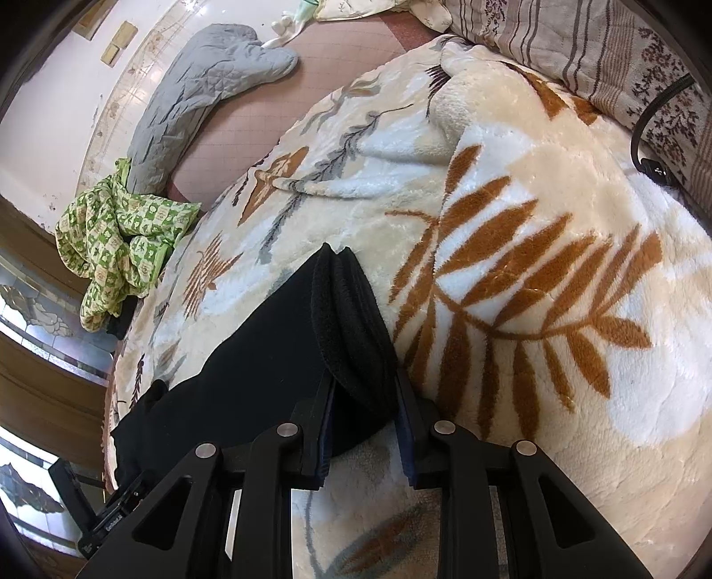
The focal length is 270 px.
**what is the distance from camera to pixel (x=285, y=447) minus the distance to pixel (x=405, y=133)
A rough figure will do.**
Approximately -120 mm

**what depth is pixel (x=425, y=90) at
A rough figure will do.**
Approximately 233 mm

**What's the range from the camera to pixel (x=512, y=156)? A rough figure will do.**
Approximately 97 mm

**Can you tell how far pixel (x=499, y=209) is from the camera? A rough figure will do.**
Approximately 105 mm

